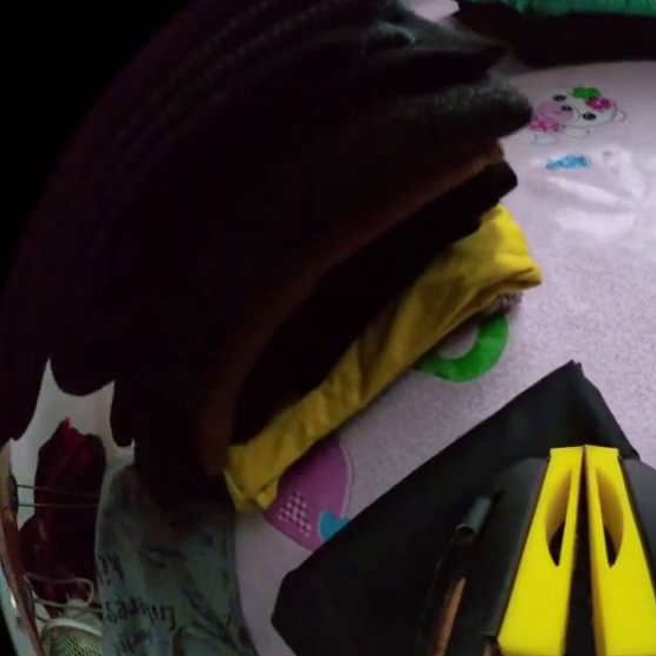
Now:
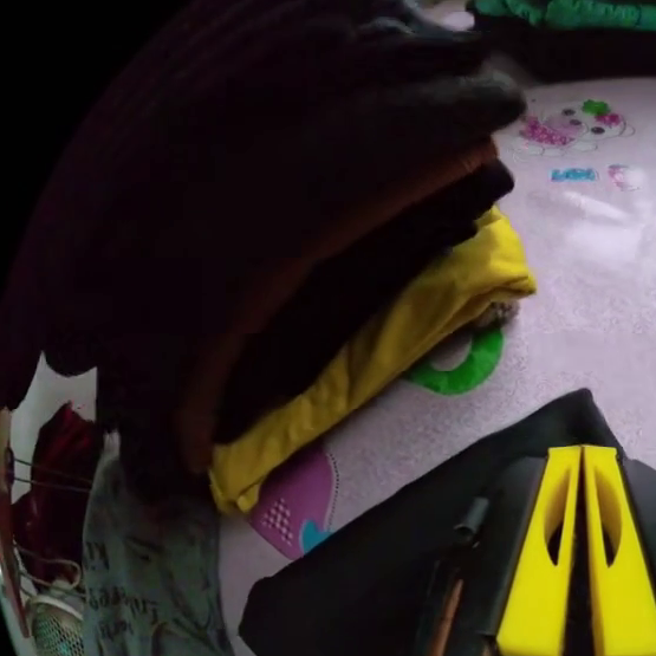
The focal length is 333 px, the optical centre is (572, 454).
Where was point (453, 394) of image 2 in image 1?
[462, 381]
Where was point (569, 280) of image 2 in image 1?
[568, 267]
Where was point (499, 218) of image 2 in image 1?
[502, 212]
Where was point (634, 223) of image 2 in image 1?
[628, 209]
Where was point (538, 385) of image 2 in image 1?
[543, 370]
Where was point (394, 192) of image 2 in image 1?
[405, 195]
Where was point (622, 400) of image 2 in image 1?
[623, 380]
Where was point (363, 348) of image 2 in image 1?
[374, 342]
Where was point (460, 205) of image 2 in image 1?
[466, 203]
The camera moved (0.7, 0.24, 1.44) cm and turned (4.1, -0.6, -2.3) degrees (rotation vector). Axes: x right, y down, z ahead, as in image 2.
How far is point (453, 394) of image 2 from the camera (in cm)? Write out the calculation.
Match in image 1: (462, 381)
Lens distortion: small
With the camera's turn undone = (462, 381) rotated by (-4.1, 0.6, 2.3) degrees = (470, 402)
Disparity in x = 470 - 453 = 17 px
Pixels from centre = 470 - 572 = -102 px
Depth = (focal length * move right - pixels from centre * move ahead) / disparity = (333 * 0.7 - (-102) * 1.44) / 17 = (233.1 - (-146.88)) / 17 = 379.98 / 17 = 22.4 cm
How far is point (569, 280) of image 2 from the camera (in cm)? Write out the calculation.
Match in image 1: (568, 267)
Lens distortion: too large to triangulate
Depth by eye ≈ 21.9 cm
